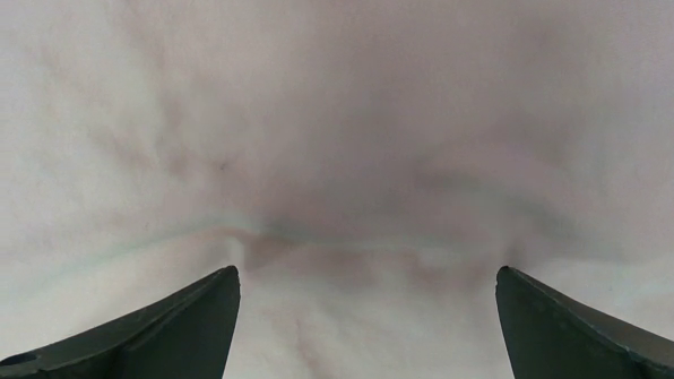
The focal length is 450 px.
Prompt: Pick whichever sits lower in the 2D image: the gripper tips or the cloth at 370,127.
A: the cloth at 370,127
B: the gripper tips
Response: B

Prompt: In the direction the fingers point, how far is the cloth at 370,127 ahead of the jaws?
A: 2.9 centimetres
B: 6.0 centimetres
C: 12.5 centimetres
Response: A

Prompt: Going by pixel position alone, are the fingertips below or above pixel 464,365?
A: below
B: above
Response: B

